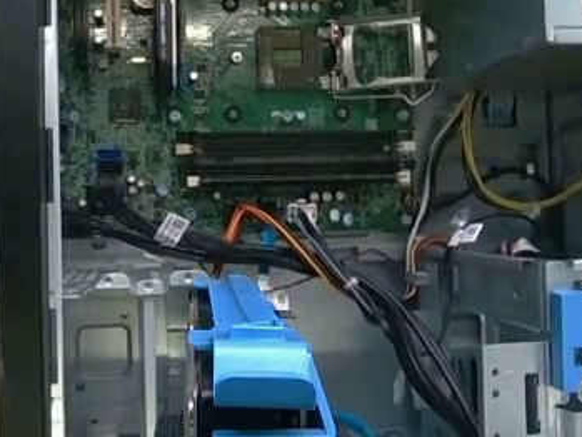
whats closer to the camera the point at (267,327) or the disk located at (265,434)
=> The disk located at (265,434).
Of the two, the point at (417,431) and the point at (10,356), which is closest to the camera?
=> The point at (10,356).
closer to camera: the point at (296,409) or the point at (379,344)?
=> The point at (296,409).
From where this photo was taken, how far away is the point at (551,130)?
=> Around 50.4 centimeters.
